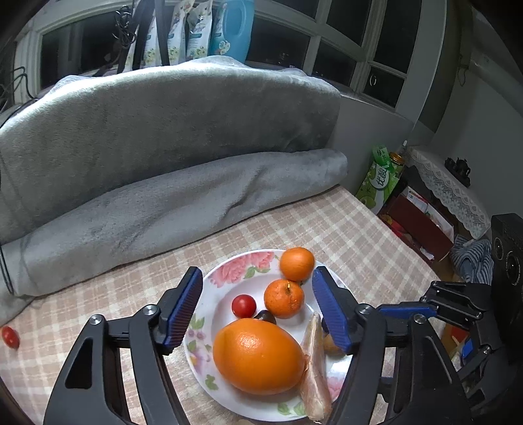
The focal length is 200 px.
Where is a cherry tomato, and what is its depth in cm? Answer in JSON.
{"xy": [244, 304], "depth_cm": 17.9}
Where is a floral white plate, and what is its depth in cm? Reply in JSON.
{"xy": [245, 273], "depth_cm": 20.6}
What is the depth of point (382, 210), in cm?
67.5
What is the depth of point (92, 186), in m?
0.169
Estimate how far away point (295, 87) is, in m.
0.249
